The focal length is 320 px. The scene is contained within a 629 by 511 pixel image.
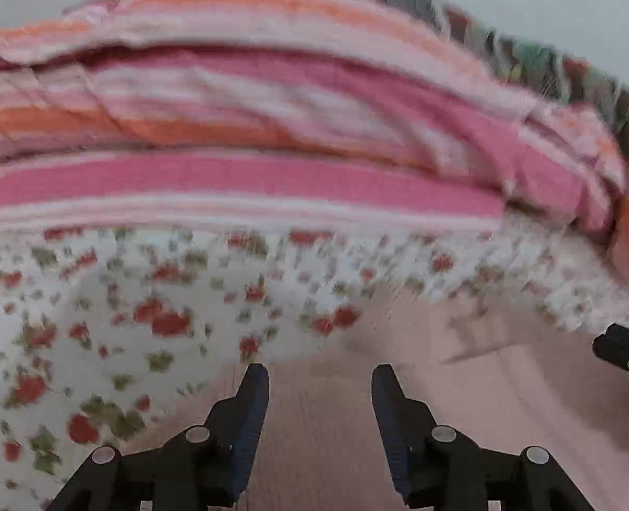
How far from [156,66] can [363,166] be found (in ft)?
0.81

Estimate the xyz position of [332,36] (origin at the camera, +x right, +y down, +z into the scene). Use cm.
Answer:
(1.6, -21.4, 26.2)

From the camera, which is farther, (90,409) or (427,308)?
(427,308)

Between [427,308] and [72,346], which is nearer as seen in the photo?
[72,346]

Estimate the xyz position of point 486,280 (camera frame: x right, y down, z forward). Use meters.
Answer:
(0.168, 0.021, 0.284)

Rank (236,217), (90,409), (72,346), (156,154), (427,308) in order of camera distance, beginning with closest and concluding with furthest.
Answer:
(90,409) < (72,346) < (427,308) < (236,217) < (156,154)

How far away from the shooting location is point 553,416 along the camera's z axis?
0.523 feet

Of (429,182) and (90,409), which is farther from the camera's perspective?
(429,182)

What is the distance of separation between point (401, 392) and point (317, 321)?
0.398 feet

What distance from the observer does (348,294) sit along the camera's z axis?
0.24 m

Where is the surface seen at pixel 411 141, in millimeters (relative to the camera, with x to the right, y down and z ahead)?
(105, -128, 332)

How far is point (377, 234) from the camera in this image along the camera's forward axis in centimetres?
30.4

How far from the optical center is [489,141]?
32.9cm

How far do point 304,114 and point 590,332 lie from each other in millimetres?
386

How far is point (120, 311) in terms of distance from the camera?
0.594 ft

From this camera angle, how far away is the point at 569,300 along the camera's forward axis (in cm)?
29.2

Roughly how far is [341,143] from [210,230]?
6.46 inches

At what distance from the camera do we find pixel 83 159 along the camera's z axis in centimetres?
28.3

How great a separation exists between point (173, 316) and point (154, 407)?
0.06 meters

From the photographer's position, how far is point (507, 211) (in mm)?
433

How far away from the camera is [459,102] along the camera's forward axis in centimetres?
31.4

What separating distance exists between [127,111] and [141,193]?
0.09 metres

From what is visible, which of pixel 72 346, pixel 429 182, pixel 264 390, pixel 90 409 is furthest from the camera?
pixel 429 182
